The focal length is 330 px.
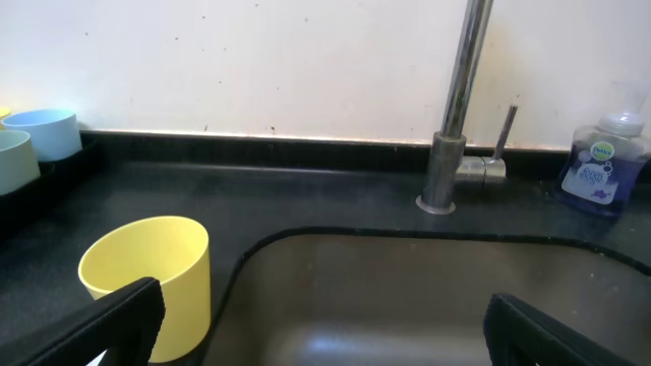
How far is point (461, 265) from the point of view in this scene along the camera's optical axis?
368mm

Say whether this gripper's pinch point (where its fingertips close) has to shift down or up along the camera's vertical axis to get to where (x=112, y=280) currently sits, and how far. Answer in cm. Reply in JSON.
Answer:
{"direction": "down", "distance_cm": 3.1}

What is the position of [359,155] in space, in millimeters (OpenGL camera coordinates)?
(51, 45, -480)

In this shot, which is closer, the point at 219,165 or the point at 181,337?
the point at 181,337

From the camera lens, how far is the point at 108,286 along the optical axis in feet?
0.737

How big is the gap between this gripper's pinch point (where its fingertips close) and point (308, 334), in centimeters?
22.2

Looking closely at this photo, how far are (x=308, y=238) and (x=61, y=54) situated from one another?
0.416 meters

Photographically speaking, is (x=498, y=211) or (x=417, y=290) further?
(x=498, y=211)

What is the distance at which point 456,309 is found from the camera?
32.2 centimetres

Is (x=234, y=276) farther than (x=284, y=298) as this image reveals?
No

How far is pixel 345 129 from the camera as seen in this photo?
1.572 feet

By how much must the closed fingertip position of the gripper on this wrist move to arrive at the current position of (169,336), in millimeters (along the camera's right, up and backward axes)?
(-103, -65, -122)

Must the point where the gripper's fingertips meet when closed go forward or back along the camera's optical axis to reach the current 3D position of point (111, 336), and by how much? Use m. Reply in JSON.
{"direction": "back", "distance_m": 0.024}

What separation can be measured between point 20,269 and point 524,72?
0.612 m

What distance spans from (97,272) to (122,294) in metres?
0.167

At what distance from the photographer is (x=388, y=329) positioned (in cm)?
30.0

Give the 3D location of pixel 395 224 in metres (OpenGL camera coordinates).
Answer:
(0.082, -0.044, -0.383)

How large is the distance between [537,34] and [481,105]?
0.342 ft

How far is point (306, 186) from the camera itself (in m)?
0.453

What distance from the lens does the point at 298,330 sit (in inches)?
11.85

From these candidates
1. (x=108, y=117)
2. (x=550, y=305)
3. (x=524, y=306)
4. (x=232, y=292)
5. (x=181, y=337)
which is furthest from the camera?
(x=108, y=117)

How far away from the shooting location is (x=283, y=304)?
0.330 meters

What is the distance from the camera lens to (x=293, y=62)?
1.440ft

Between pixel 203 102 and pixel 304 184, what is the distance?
0.184 m

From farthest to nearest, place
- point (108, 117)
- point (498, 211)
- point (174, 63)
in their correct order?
point (108, 117)
point (174, 63)
point (498, 211)

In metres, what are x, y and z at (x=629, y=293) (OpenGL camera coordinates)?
(0.308, -0.108, -0.334)

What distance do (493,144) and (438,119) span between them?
0.094 m
